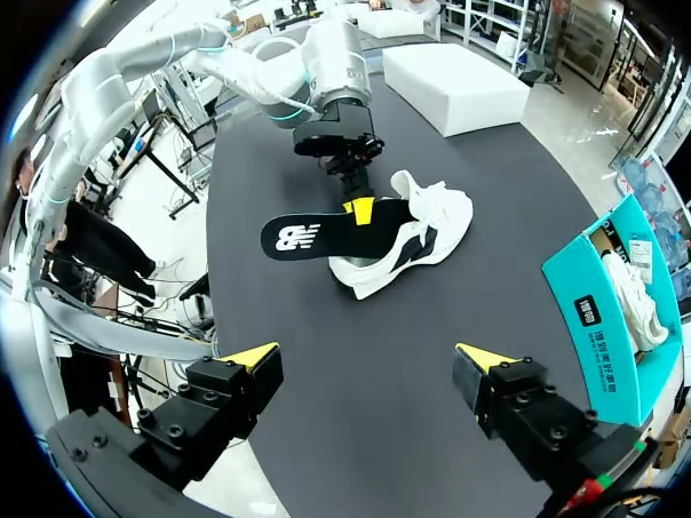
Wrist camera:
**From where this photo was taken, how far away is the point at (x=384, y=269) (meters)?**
The distance between the lens and the point at (x=384, y=269) is 0.36 meters.

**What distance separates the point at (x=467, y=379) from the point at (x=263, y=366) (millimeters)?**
As the crow flies, the point at (x=467, y=379) to the point at (x=263, y=366) is 91 millimeters.

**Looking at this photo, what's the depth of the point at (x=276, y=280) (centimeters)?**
The camera is separated from the point at (x=276, y=280) by 47 centimeters.

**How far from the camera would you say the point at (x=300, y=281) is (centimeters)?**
In this image, the depth of the point at (x=300, y=281) is roughly 46 centimeters.

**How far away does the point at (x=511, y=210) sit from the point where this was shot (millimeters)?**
The point at (x=511, y=210) has a depth from the camera of 423 millimeters.

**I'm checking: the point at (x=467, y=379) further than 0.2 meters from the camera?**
No

